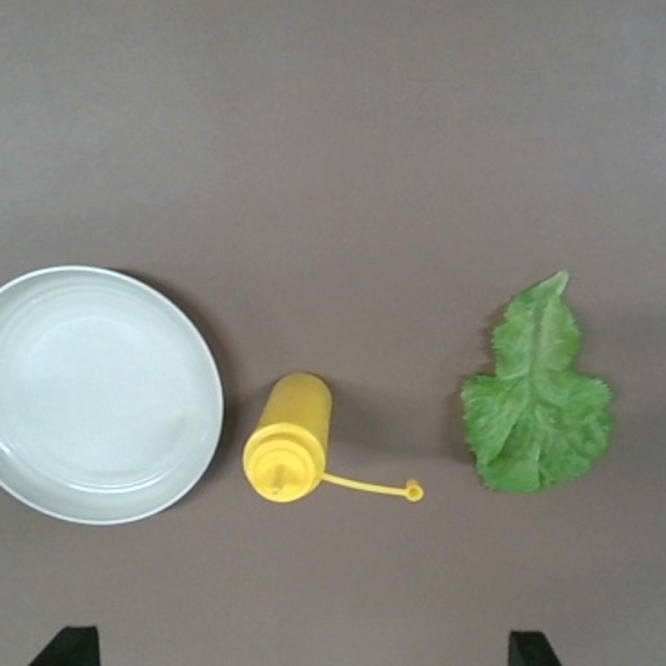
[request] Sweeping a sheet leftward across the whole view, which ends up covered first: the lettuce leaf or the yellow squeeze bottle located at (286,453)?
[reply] the lettuce leaf
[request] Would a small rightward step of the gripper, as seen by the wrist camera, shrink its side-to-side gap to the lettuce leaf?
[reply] yes
